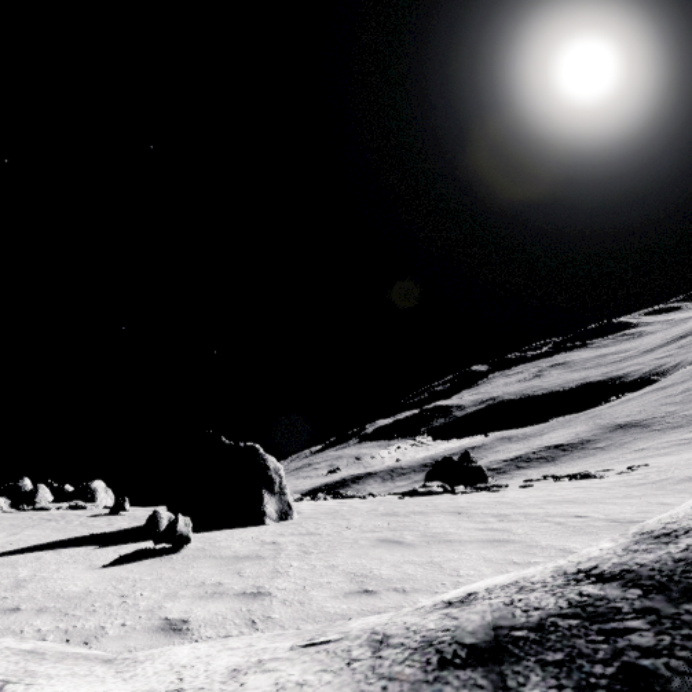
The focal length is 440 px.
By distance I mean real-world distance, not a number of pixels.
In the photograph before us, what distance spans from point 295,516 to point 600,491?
29.8ft

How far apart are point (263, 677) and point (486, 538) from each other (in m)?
6.45

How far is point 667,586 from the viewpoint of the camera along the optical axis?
1.97 meters

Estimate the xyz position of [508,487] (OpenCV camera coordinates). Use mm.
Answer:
(7431, 6549, 19800)

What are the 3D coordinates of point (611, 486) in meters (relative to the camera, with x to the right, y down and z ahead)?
(8.82, 4.71, 14.29)

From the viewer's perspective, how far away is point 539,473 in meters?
49.9

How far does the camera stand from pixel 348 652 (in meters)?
2.23

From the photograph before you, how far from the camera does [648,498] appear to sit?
34.2 ft

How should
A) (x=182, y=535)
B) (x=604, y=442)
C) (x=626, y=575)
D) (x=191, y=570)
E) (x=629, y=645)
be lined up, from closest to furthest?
1. (x=629, y=645)
2. (x=626, y=575)
3. (x=191, y=570)
4. (x=182, y=535)
5. (x=604, y=442)

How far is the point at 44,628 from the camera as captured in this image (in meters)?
4.82

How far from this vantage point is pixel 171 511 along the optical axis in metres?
11.7

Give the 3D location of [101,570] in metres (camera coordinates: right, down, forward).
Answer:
(-3.95, 3.65, 7.14)

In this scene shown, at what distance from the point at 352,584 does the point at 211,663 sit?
354 cm

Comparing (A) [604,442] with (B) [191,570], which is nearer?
(B) [191,570]

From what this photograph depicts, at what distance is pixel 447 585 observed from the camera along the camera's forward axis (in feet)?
16.9

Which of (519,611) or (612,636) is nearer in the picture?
(612,636)

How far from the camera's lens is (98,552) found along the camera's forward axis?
849 centimetres

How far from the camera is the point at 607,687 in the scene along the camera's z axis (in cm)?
160

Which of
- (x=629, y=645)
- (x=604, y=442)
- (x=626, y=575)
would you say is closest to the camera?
(x=629, y=645)

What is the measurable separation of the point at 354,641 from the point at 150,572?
19.1 ft

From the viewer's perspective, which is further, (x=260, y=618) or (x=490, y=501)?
(x=490, y=501)

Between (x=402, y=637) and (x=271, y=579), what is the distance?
435 centimetres

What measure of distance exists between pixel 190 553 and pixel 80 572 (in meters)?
1.75
